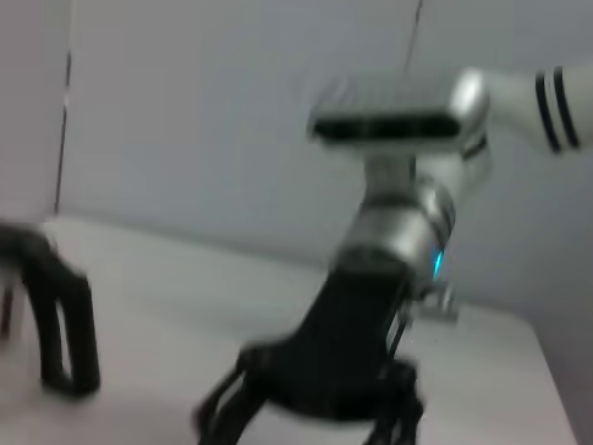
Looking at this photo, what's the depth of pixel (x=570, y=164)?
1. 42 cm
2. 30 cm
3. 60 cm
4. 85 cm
4
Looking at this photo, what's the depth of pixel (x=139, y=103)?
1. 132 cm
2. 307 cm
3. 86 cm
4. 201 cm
3
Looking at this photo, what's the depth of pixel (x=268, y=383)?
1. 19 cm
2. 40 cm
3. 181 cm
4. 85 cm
2
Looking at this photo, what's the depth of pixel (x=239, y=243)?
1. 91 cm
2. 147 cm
1
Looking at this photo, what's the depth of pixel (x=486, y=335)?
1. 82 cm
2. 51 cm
1
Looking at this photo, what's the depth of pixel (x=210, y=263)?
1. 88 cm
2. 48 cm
1
